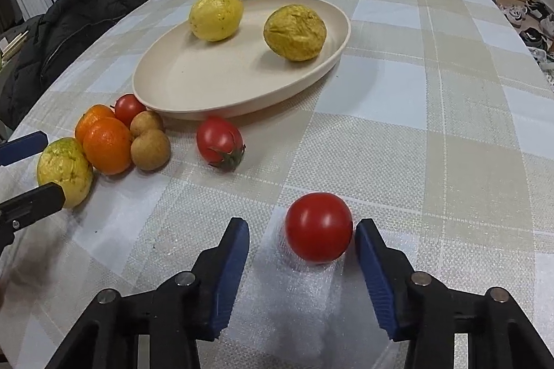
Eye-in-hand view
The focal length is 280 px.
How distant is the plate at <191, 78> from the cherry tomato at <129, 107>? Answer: About 6 cm
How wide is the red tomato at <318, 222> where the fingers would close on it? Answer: About 3 cm
